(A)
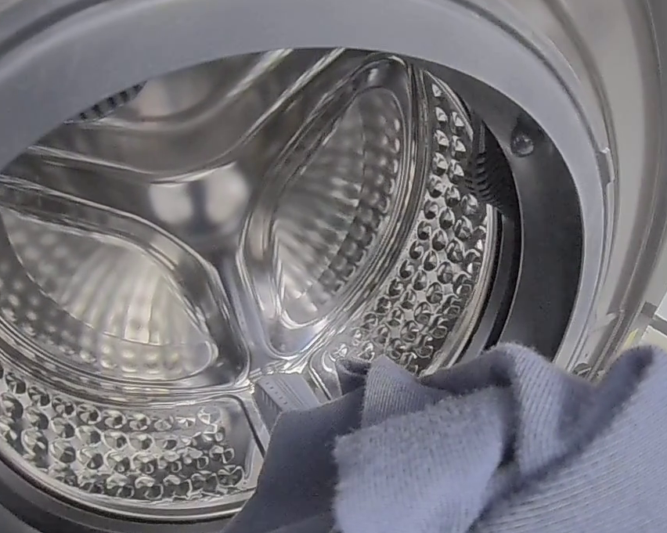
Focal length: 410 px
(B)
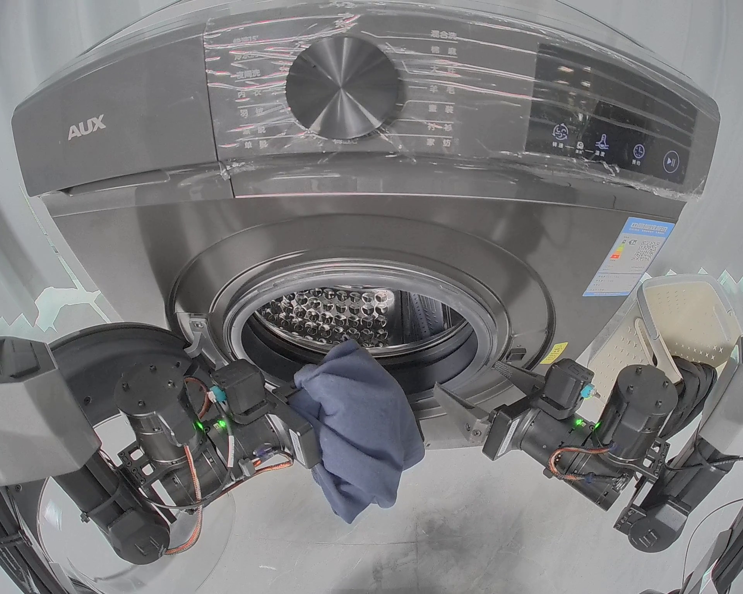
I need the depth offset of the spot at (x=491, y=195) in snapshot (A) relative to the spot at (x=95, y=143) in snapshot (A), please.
Approx. -4.2 inches.

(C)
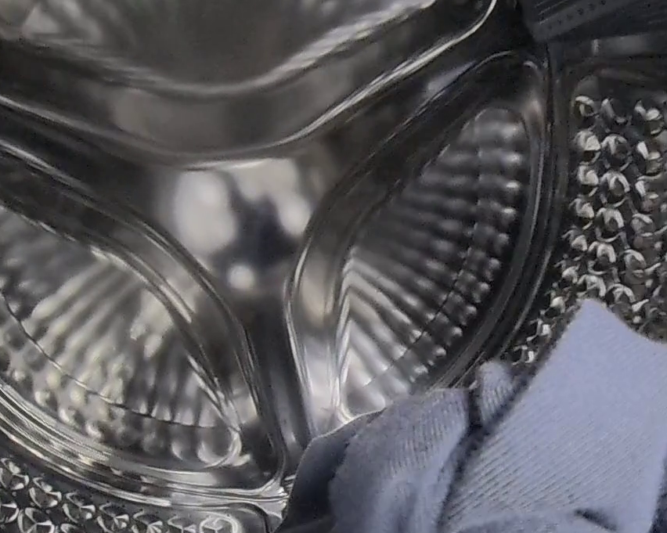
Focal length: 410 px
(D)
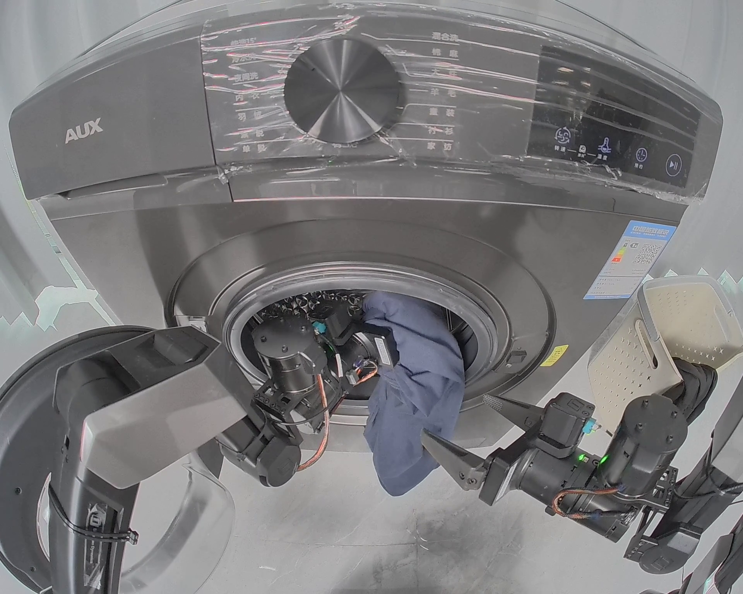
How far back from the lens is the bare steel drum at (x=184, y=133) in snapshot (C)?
Approx. 8.8 inches.

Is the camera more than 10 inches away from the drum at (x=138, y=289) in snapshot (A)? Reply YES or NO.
YES.

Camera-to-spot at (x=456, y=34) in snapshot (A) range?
Approx. 3.3 inches.

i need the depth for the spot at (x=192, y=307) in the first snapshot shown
Approx. 16.8 inches.

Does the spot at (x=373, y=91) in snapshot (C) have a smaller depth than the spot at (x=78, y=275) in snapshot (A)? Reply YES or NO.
YES.

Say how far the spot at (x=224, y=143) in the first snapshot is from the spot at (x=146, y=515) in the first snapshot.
Approx. 11.5 inches.

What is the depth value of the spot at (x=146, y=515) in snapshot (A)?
Approx. 9.0 inches.

